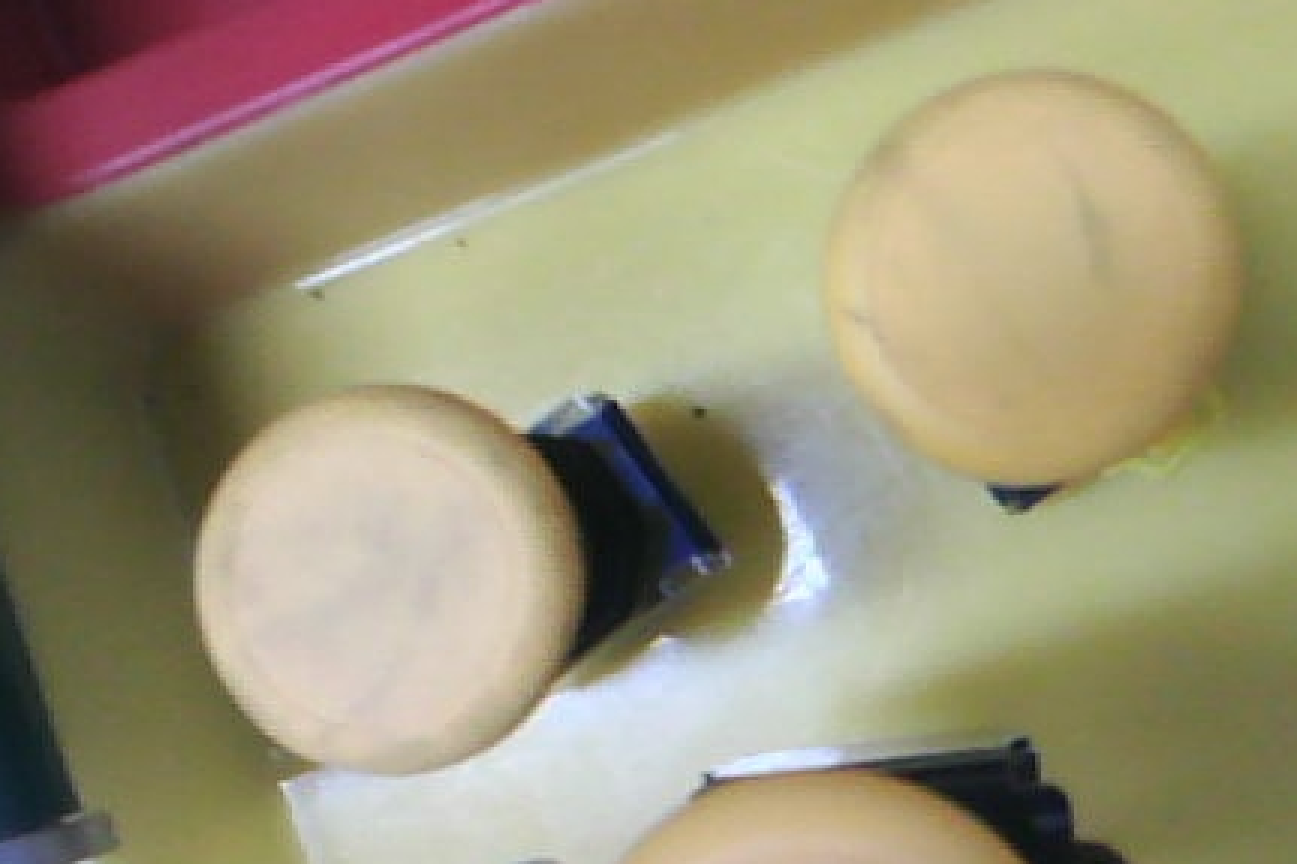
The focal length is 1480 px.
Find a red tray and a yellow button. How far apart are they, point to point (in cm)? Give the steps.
Red tray: at (46, 31), depth ≈ 22.6 cm
Yellow button: at (389, 540), depth ≈ 14.3 cm
Offset in the image plane ≈ 10.8 cm
Depth offset = 22.6 - 14.3 = 8.3 cm
Total distance = sqrt(offset in the image plane^2 + depth offset^2) = sqrt(10.8^2 + 8.3^2) = 13.6 cm
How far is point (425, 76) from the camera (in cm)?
19.4
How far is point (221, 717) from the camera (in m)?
0.22
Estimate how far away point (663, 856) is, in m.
0.10
